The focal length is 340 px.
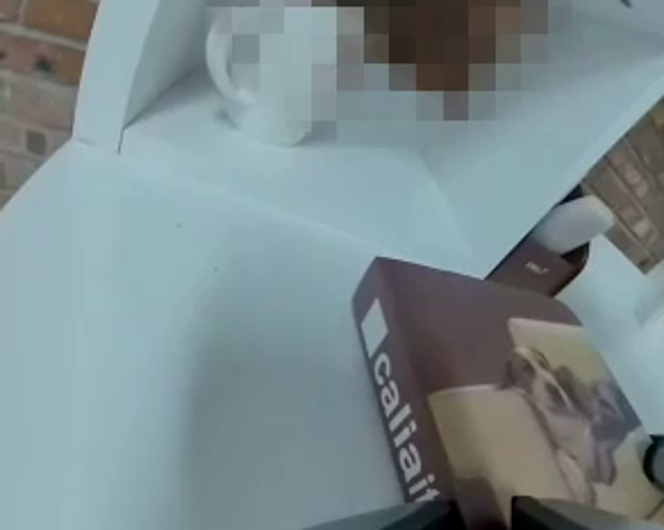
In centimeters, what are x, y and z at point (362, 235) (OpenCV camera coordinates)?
(1.9, -1.9, 23.3)

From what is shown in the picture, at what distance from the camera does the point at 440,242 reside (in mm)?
277

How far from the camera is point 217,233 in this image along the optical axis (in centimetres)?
18.0

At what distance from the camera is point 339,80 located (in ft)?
0.73

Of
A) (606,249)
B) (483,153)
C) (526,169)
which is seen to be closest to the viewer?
(526,169)

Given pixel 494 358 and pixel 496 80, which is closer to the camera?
pixel 494 358

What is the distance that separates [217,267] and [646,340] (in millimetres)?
777

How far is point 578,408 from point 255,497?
14.1 cm

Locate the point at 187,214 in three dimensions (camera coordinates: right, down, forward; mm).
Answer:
(-69, -25, 177)

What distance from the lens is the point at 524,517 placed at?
70mm

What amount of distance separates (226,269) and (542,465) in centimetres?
16.1

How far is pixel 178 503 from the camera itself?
0.10m

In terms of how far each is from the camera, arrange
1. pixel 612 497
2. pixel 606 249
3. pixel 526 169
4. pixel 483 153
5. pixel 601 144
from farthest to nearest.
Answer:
pixel 606 249, pixel 483 153, pixel 526 169, pixel 601 144, pixel 612 497

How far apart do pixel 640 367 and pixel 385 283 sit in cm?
52.5

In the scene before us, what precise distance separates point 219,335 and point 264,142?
0.15m

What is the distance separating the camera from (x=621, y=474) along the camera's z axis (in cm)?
10.0

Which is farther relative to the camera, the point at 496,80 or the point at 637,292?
the point at 637,292

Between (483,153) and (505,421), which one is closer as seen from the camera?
(505,421)

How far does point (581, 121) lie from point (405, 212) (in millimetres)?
155

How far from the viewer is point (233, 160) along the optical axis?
8.66 inches

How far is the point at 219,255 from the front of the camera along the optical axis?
172mm

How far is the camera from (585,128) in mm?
204

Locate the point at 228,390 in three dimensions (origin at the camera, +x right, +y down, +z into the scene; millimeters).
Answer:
(-41, 45, 132)
